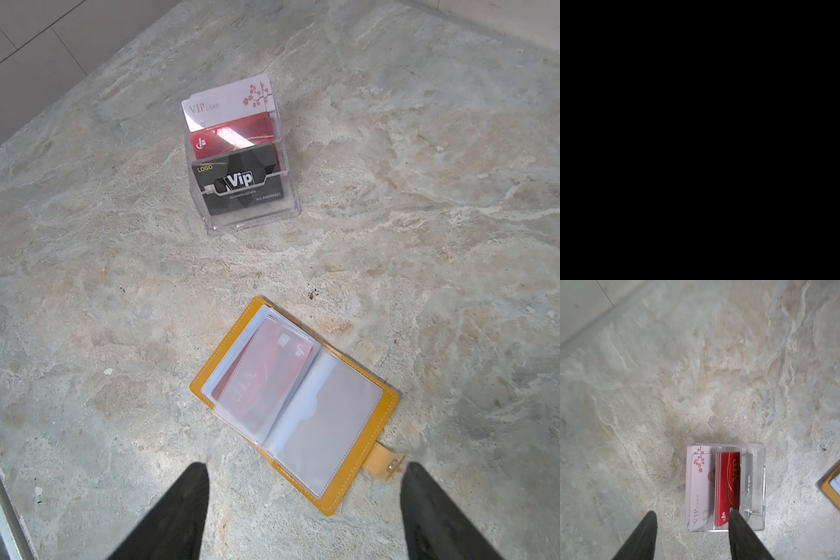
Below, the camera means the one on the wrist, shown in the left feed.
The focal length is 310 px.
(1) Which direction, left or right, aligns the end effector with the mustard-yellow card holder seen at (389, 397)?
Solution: The mustard-yellow card holder seen at (389, 397)? right.
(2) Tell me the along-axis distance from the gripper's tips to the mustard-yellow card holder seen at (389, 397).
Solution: Roughly 5.4 in ahead of the tips.
